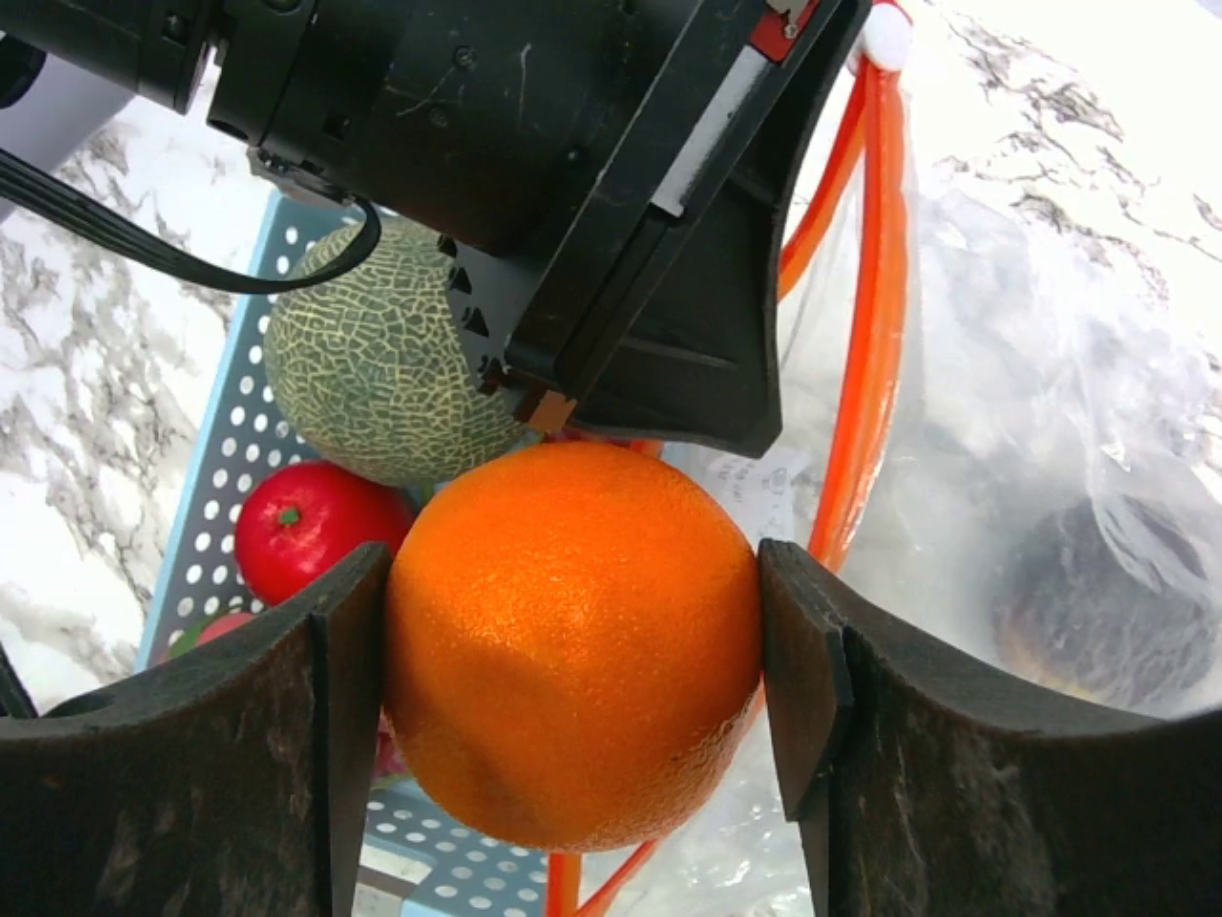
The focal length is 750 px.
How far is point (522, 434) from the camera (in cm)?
33.0
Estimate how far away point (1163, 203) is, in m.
0.35
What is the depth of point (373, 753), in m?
0.12
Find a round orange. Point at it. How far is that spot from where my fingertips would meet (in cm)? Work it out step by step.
Where the fingertips would meet: pixel (580, 554), depth ≈ 14.9 cm
Round orange: pixel (573, 574), depth ≈ 11.5 cm
Ahead = object depth - fingertip depth = 11.5 - 14.9 = -3.4 cm
Right of the fingertips ≈ 0.1 cm
Down from the fingertips ≈ -0.1 cm
Straight-line distance = √(ahead² + right² + down²) = √((-3.4)² + 0.1² + (-0.1)²) = 3.4 cm
